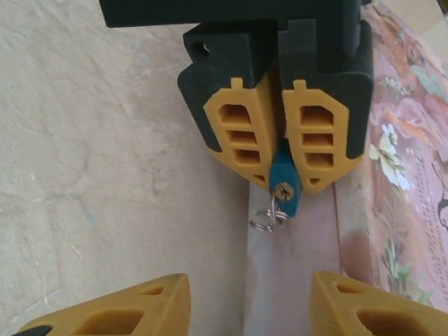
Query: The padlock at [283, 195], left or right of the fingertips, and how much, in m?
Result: Best guess: 0.013 metres to the right.
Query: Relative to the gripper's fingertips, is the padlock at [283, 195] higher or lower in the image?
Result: In the image, the padlock at [283, 195] appears higher than the gripper's fingertips.
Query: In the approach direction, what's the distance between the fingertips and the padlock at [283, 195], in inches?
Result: Approx. 1.9 inches.
